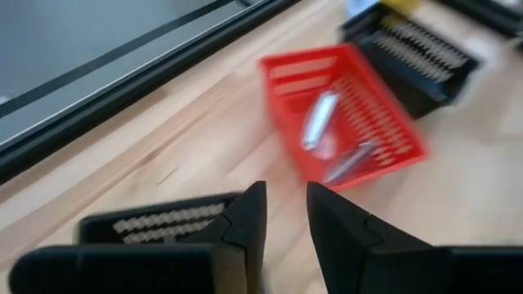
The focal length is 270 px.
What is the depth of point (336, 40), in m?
0.38
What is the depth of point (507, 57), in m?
0.42
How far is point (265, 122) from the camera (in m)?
0.29
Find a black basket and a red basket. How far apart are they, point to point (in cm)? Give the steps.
Black basket: at (423, 68), depth ≈ 36.5 cm
Red basket: at (306, 73), depth ≈ 29.9 cm
Difference across the image ≈ 17.7 cm
Depth difference = 36.5 - 29.9 = 6.6 cm
Total distance = sqrt(difference across the image^2 + depth difference^2) = sqrt(17.7^2 + 6.6^2) = 18.9 cm
